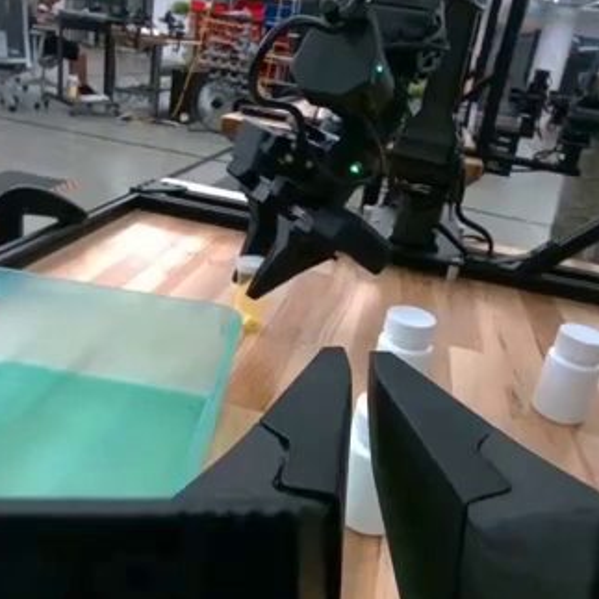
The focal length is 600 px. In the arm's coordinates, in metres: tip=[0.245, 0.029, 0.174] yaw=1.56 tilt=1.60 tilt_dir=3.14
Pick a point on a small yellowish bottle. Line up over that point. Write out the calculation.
Small yellowish bottle: at (243, 273)
Spot straight below the gripper: below the picture
Error right in the picture ~ -0.053 m
Error up in the picture ~ 0.398 m
Picture right, in the arm's axes = (cos(yaw), sin(yaw)) = (cos(1.56), sin(1.56)) = (0.011, 1.000)
Picture up, in the arm's axes = (-sin(yaw), cos(yaw)) = (-1.000, 0.011)
Move = error right * picture right + error up * picture up = -0.053 * (0.011, 1.000) + 0.398 * (-1.000, 0.011) = (-0.399, -0.049) m
Goal = tip + move = (0.245, 0.029) + (-0.399, -0.049) = (-0.154, -0.020) m
Length of the move = sqrt((-0.399)**2 + (-0.049)**2) = 0.402 m
Lined up to begin with (within 0.02 m)? 0.402 >= 0.02, so no
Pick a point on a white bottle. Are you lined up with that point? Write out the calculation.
White bottle: at (408, 329)
Spot straight below the gripper: below the picture
Error right in the picture ~ 0.063 m
Error up in the picture ~ 0.250 m
Picture right, in the arm's axes = (cos(yaw), sin(yaw)) = (cos(1.56), sin(1.56)) = (0.011, 1.000)
Picture up, in the arm's axes = (-sin(yaw), cos(yaw)) = (-1.000, 0.011)
Move = error right * picture right + error up * picture up = 0.063 * (0.011, 1.000) + 0.250 * (-1.000, 0.011) = (-0.249, 0.066) m
Goal = tip + move = (0.245, 0.029) + (-0.249, 0.066) = (-0.004, 0.095) m
Length of the move = sqrt((-0.249)**2 + 0.066**2) = 0.258 m
Lined up (within 0.02 m)? 0.258 >= 0.02, so no
